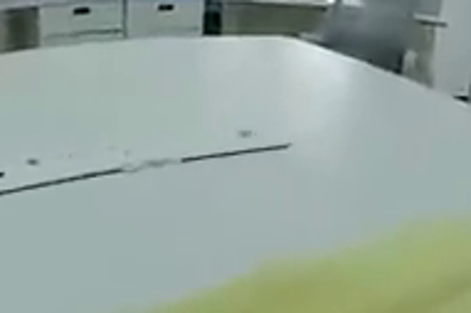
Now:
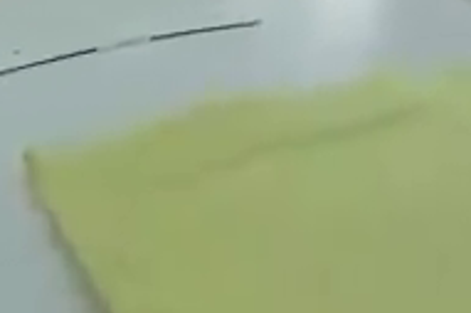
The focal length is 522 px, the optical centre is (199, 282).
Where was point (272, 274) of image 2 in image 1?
out of view
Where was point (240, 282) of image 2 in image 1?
out of view
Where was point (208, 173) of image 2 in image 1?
out of view
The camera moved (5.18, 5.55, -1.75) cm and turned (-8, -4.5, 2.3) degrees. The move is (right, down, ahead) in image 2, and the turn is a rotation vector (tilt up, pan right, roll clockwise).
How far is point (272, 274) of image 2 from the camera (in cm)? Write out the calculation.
Same point in image 1: out of view, so can't triangulate
Depth ~ 18.7 cm
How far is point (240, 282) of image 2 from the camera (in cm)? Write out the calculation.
Same point in image 1: out of view, so can't triangulate
Depth ~ 18.5 cm
